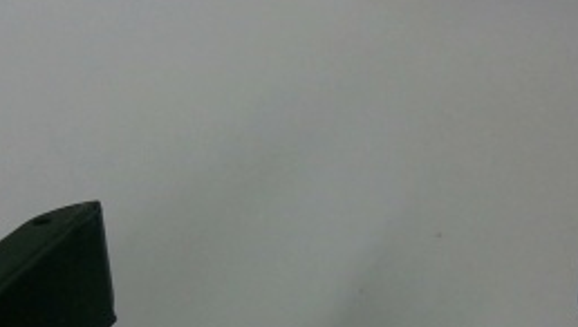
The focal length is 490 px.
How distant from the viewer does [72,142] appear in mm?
234

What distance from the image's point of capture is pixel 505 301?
0.173 m

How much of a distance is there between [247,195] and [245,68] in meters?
0.083

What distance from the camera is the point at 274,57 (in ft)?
0.872

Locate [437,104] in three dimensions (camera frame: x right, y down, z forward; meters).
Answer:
(0.073, -0.029, 0.237)

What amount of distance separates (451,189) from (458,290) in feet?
0.152

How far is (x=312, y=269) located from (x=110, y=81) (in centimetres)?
15.1

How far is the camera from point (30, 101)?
25.3 centimetres

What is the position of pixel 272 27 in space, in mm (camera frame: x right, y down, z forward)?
(-9, -77, 282)

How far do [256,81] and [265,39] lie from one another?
35 millimetres

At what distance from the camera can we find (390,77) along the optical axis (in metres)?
0.251

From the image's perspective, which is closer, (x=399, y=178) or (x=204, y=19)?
(x=399, y=178)

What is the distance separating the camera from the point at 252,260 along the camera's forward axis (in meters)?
0.189

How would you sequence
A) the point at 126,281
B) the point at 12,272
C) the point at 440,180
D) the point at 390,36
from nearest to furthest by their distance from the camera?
1. the point at 12,272
2. the point at 126,281
3. the point at 440,180
4. the point at 390,36

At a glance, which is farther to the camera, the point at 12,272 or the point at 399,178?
the point at 399,178

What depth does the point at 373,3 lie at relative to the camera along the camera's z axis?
29.2 centimetres

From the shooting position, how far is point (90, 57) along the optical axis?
273 millimetres

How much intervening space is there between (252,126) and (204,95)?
0.033 meters

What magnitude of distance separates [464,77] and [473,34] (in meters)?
0.037

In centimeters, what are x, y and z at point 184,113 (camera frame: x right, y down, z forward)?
(-5.1, -2.5, 24.2)

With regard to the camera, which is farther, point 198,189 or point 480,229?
point 198,189

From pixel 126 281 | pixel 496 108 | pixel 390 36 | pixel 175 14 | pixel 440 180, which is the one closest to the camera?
pixel 126 281

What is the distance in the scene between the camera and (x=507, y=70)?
0.819 feet
